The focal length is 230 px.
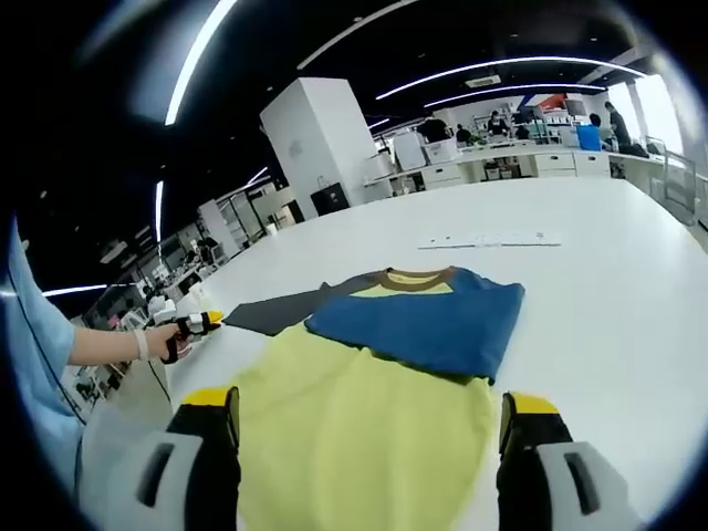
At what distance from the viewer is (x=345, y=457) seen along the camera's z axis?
158 mm

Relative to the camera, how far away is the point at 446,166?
1.943 metres

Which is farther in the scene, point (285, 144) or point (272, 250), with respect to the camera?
point (285, 144)

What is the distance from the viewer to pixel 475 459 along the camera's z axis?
0.389 ft

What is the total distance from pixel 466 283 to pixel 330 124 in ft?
9.473

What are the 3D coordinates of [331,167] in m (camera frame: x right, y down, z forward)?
(-0.420, -1.383, 2.516)

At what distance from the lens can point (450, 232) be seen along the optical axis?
483 millimetres

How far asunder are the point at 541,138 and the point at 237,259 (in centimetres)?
578.4

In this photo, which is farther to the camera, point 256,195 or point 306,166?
point 256,195

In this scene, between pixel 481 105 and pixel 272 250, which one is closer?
pixel 272 250

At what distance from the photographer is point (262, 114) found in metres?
2.480

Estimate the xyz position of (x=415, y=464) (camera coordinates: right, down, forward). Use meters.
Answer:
(0.036, 0.134, 0.133)

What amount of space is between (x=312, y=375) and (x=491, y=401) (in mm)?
197

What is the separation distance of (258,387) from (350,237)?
55.6cm

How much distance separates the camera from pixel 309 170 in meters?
2.690

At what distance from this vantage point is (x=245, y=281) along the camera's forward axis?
78.5 cm

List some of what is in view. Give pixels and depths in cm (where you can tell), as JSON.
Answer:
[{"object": "white table", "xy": [621, 288]}, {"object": "yellow T-shirt", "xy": [365, 409], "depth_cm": 19.6}, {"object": "long white strip", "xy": [487, 239], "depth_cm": 39.6}, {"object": "dark grey template mat", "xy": [277, 313], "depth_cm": 45.3}]

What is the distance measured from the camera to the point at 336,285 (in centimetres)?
45.4
